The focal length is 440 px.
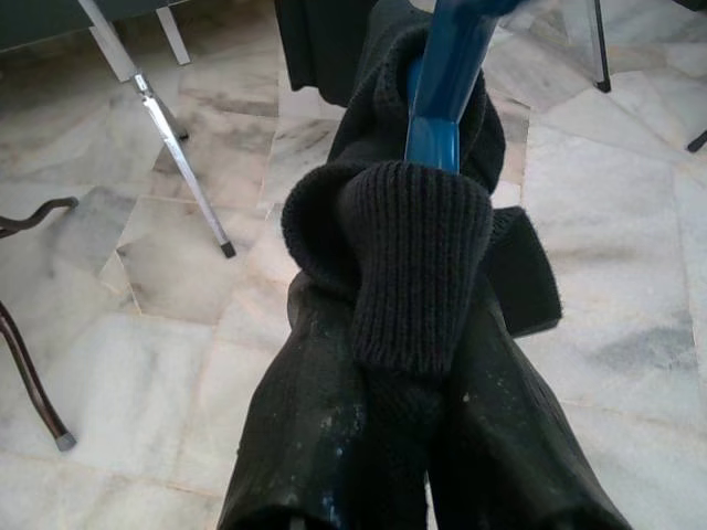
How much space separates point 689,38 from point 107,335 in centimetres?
165.8

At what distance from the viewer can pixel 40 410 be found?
2.406 ft

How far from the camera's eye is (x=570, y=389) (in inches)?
28.76

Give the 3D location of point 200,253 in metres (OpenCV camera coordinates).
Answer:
(-0.322, -0.025, 0.932)

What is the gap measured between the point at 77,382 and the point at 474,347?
93.3 centimetres

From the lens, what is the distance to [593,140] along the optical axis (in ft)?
3.403

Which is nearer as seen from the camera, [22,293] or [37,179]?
[22,293]

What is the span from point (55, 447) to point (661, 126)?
1.431m

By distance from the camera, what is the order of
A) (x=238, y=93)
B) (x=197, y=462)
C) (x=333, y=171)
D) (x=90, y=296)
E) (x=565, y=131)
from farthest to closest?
(x=238, y=93) > (x=565, y=131) > (x=90, y=296) > (x=197, y=462) > (x=333, y=171)

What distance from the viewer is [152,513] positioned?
0.683 meters

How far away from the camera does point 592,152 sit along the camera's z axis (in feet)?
3.334

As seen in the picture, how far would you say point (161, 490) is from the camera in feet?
2.291

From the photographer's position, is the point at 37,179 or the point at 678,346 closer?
the point at 678,346

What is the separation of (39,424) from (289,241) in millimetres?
936

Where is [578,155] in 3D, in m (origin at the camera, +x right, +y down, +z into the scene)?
(0.518, -0.254, 1.015)

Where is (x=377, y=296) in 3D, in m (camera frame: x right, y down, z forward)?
(0.003, 0.004, 0.061)

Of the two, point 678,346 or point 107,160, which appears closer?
point 678,346

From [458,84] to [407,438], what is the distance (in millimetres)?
57

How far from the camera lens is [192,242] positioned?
3.111 feet

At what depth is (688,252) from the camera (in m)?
0.859

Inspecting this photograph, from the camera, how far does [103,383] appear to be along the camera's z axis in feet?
2.633

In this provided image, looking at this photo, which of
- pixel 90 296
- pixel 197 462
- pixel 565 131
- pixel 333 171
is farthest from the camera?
pixel 565 131
